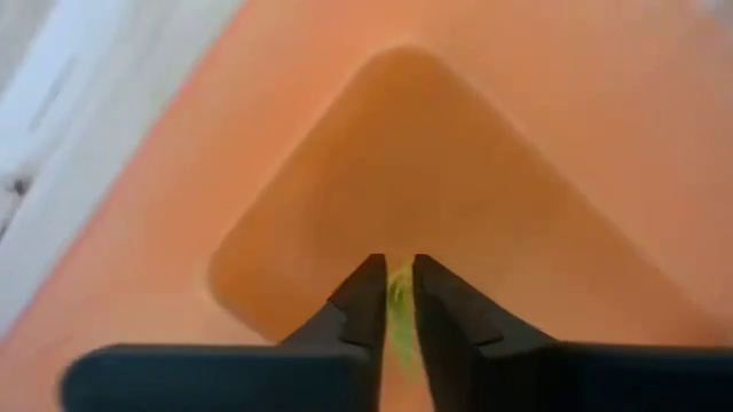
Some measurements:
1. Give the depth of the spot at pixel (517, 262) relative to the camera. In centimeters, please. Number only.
12.3
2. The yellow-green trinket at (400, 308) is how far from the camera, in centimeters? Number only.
12.6
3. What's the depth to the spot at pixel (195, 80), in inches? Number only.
4.3
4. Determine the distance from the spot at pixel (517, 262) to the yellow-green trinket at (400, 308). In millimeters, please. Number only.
42
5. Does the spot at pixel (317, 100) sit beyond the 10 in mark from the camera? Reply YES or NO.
NO.
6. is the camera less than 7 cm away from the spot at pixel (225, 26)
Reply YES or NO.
NO.
